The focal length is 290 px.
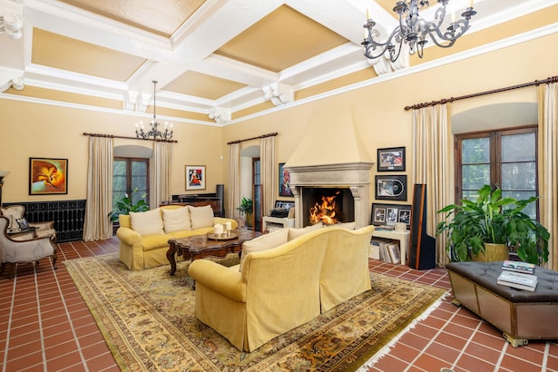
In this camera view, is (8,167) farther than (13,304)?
Yes

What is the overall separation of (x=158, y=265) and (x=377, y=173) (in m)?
4.13

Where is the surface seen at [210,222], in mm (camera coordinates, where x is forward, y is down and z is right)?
(5949, 750, -1412)

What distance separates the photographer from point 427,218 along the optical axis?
4698 millimetres

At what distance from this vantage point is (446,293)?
3569mm

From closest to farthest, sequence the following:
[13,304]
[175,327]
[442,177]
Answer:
[175,327] → [13,304] → [442,177]

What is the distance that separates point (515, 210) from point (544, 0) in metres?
2.63

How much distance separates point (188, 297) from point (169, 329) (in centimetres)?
76

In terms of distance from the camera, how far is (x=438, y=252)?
4628mm

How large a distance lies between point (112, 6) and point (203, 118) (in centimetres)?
501

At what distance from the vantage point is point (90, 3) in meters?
3.68

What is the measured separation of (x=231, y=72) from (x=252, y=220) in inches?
156

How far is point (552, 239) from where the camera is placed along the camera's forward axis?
12.0 ft

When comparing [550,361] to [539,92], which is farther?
[539,92]

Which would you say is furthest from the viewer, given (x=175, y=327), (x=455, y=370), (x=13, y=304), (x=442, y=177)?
(x=442, y=177)

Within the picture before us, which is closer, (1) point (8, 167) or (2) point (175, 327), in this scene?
(2) point (175, 327)

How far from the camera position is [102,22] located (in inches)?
157

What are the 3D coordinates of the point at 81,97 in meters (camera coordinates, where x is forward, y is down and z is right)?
(6.71, -2.06, -4.60)

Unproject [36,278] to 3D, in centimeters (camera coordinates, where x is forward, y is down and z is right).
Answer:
(416, 132, -349)

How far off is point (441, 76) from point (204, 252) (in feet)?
14.6

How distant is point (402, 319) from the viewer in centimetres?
292

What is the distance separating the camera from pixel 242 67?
5.65m

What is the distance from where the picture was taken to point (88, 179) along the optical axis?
22.3ft
